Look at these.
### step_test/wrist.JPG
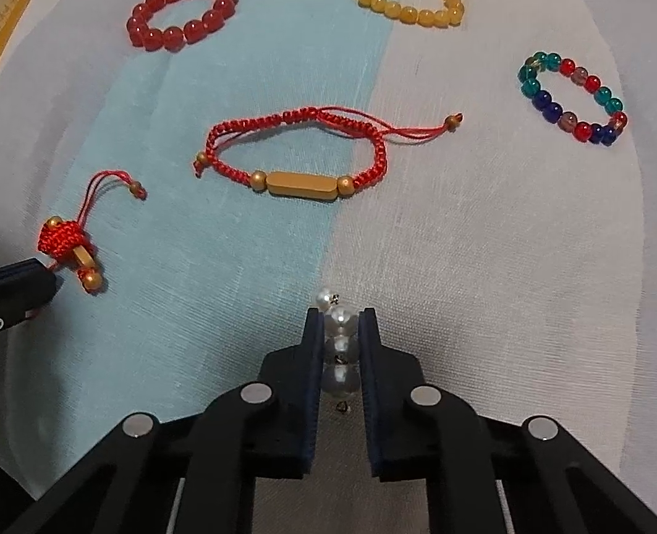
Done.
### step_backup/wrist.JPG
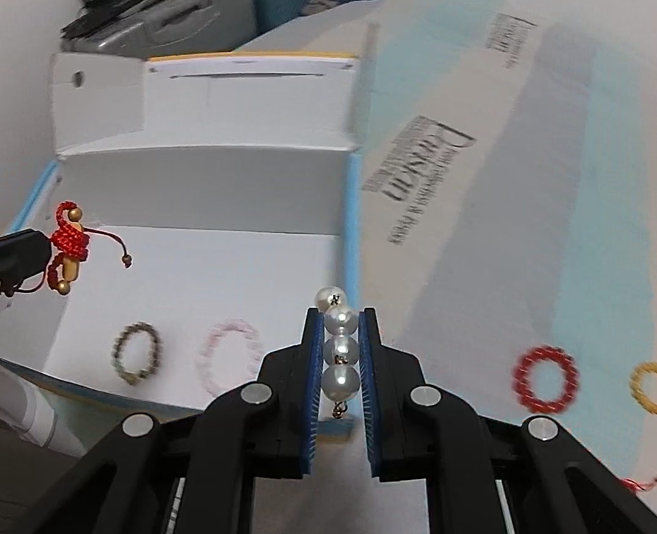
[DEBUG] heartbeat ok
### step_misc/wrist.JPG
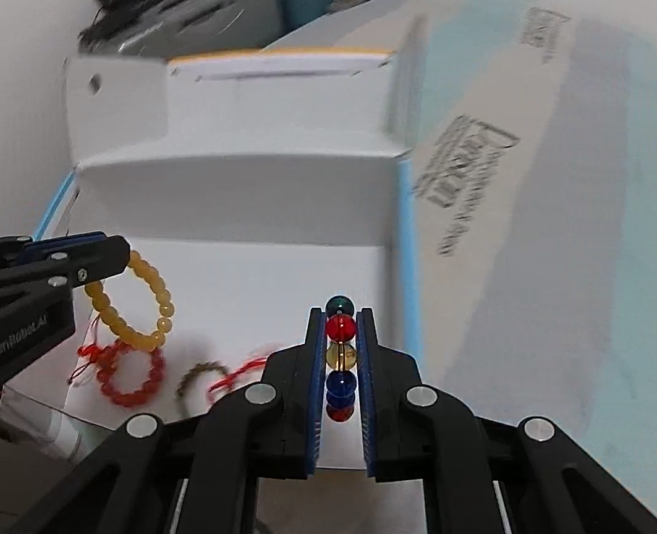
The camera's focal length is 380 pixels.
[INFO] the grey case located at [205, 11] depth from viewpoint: 63.2 centimeters
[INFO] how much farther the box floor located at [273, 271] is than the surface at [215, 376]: 6.0 centimeters
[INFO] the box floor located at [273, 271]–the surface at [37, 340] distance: 30.0 centimeters
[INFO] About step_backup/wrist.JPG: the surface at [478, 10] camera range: 78.9 centimeters
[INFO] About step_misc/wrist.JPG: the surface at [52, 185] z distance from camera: 76.2 centimeters
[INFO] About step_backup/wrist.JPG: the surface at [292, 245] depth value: 41.7 centimeters
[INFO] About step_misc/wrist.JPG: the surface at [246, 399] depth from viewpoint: 7.5 centimeters
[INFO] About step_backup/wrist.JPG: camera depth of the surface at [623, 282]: 37.6 centimeters
